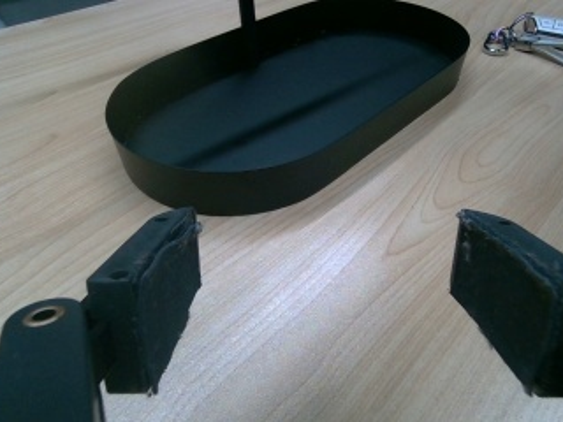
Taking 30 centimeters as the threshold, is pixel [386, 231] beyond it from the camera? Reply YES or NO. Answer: NO.
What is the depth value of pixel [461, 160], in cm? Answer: 23.4
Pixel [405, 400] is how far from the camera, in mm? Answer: 138
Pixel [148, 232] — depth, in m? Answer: 0.087
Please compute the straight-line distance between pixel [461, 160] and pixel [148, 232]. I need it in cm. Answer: 20.8
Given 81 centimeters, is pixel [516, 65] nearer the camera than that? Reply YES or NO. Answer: YES.
